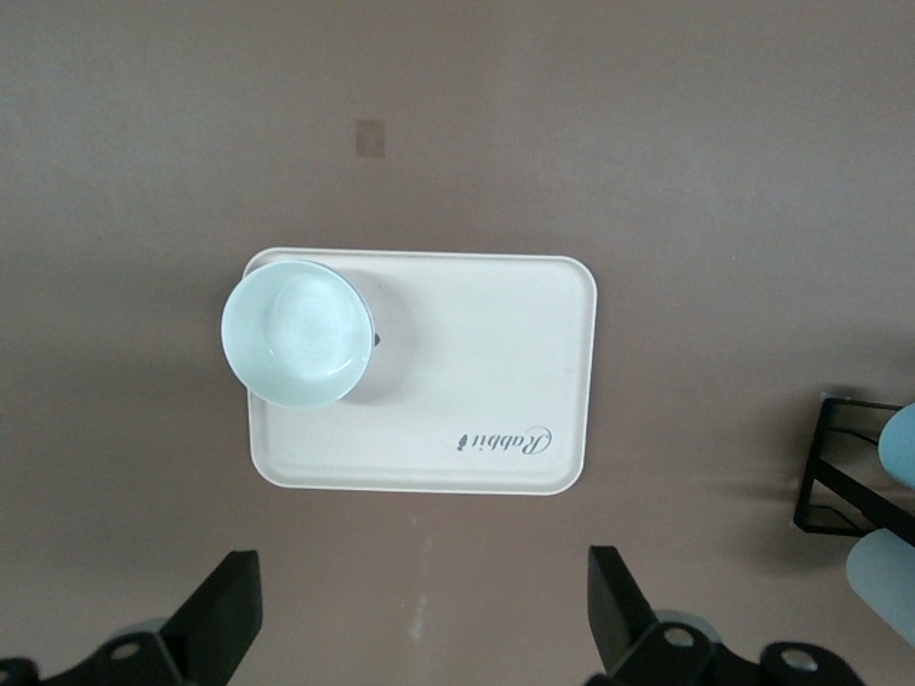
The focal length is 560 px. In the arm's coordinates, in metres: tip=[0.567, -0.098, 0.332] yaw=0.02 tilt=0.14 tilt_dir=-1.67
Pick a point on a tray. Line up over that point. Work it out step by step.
Tray: at (468, 403)
Spot straight below the gripper: (456, 334)
Offset right in the picture: about 0.009 m
Offset up in the picture: about -0.064 m
Picture right, in the arm's axes = (cos(yaw), sin(yaw)) = (cos(0.02), sin(0.02)) = (1.000, 0.020)
Picture up, in the arm's axes = (-sin(yaw), cos(yaw)) = (-0.020, 1.000)
Move = offset right * picture right + offset up * picture up = 0.009 * (1.000, 0.020) + (-0.064) * (-0.020, 1.000) = (0.010, -0.064) m
Target = tip + move = (0.567, -0.098) + (0.010, -0.064) = (0.577, -0.162) m
Length of the move = sqrt(0.010^2 + (-0.064)^2) = 0.065 m
Lined up before the move (within 0.02 m)? 0.065 >= 0.02, so no
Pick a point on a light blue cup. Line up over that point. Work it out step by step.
Light blue cup: at (296, 322)
Spot straight below the gripper: (456, 334)
Offset right in the picture: about -0.135 m
Offset up in the picture: about 0.018 m
Picture right, in the arm's axes = (cos(yaw), sin(yaw)) = (cos(0.02), sin(0.02)) = (1.000, 0.020)
Picture up, in the arm's axes = (-sin(yaw), cos(yaw)) = (-0.020, 1.000)
Move = offset right * picture right + offset up * picture up = -0.135 * (1.000, 0.020) + 0.018 * (-0.020, 1.000) = (-0.135, 0.015) m
Target = tip + move = (0.567, -0.098) + (-0.135, 0.015) = (0.432, -0.083) m
Length of the move = sqrt((-0.135)^2 + 0.015^2) = 0.136 m
Lined up before the move (within 0.02 m)? 0.136 >= 0.02, so no
